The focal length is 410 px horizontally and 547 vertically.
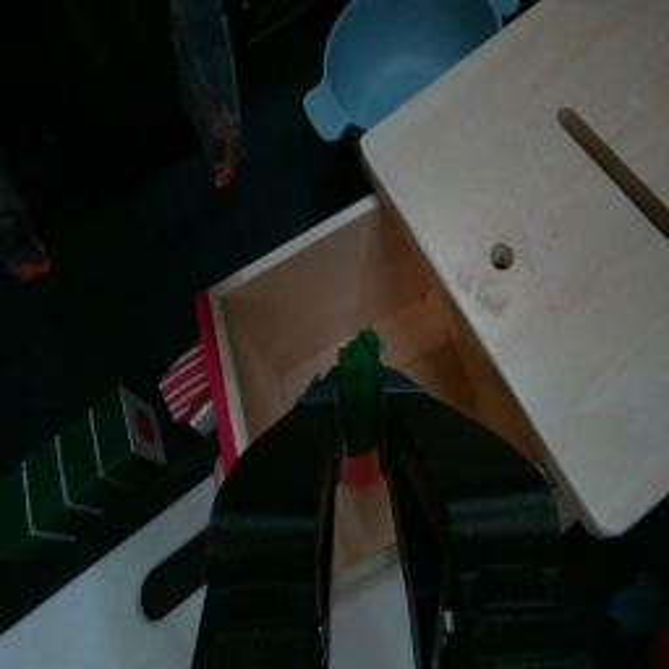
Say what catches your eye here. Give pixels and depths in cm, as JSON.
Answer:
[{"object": "blue bowl", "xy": [403, 53], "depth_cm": 28.5}, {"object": "open drawer", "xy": [270, 320], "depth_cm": 20.5}]

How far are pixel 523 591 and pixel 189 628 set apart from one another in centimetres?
21.0

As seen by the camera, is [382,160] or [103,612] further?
[103,612]

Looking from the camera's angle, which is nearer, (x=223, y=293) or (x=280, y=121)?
(x=223, y=293)

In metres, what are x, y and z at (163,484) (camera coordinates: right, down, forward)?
(-0.106, 0.070, 0.250)

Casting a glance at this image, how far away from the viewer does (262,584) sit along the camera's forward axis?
70 millimetres

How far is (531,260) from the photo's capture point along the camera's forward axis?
0.476 ft

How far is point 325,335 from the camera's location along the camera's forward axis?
0.777 ft

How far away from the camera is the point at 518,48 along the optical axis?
172 millimetres

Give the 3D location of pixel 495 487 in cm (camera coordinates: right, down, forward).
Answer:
(2.8, 2.1, 7.3)

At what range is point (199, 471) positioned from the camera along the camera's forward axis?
0.816 feet

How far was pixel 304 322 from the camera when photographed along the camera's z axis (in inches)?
8.64

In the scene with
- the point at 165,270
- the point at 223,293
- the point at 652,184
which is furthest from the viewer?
the point at 165,270

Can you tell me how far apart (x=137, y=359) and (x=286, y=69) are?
0.708ft

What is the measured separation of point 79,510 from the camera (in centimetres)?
23.3

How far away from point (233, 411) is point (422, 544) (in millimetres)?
84

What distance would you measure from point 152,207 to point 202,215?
1.77 inches

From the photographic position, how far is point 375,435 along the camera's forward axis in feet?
0.402
